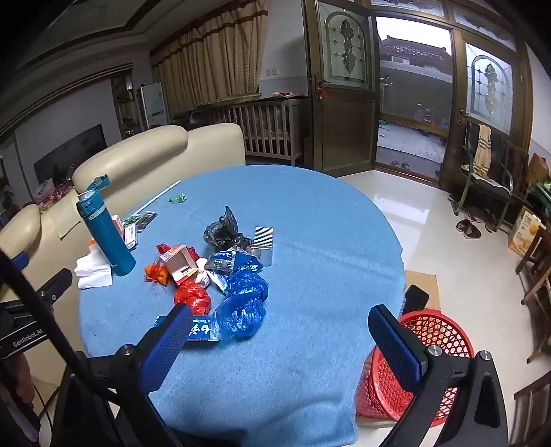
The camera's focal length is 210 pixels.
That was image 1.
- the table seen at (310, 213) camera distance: 55.0 cm.
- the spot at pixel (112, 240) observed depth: 36.7 cm.
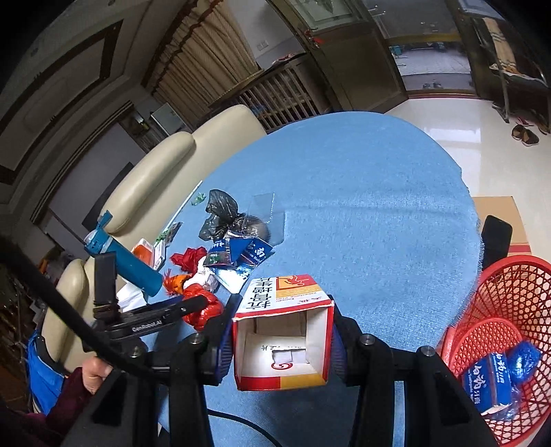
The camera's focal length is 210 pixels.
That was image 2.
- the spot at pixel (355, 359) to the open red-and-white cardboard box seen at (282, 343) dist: 4.1 cm.
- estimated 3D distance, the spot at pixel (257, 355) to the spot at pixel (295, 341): 2.0 cm.
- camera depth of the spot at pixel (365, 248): 23.1 cm.
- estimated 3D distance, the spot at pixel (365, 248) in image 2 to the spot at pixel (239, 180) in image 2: 43.9 cm.
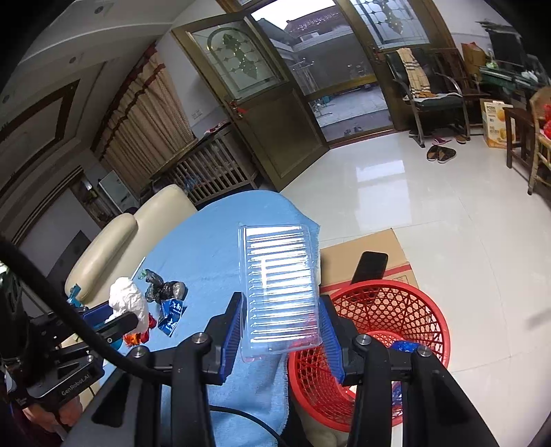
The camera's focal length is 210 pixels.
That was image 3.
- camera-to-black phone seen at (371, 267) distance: 45.6 cm.
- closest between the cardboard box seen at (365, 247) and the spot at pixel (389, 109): The cardboard box seen at (365, 247).
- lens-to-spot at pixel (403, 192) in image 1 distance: 187.5 cm.
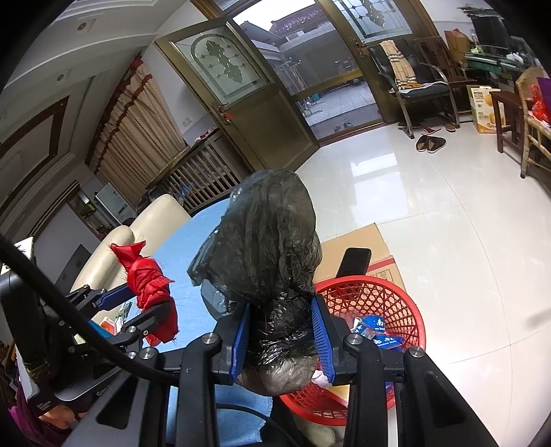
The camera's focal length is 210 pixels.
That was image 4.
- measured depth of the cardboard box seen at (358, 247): 50.4 cm.
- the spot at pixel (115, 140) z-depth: 266.7 cm.
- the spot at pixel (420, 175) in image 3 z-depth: 126.5 cm.
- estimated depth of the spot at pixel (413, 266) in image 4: 84.1 cm.
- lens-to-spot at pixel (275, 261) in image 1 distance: 42.8 cm.
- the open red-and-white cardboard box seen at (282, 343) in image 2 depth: 9.8 cm.
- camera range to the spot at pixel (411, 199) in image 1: 178.1 cm.
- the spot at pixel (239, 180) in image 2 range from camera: 57.2 cm.
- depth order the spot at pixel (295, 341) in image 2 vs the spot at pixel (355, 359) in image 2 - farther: The spot at pixel (295, 341) in image 2.
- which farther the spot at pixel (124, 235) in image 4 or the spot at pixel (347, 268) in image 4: The spot at pixel (124, 235) in image 4.
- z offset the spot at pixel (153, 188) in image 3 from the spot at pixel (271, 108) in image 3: 136.7 cm.
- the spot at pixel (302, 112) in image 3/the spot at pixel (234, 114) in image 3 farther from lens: The spot at pixel (302, 112) in image 3.
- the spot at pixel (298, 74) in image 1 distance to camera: 205.2 cm.
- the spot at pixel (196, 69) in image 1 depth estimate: 248.6 cm.
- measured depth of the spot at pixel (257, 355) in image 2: 9.4 cm.
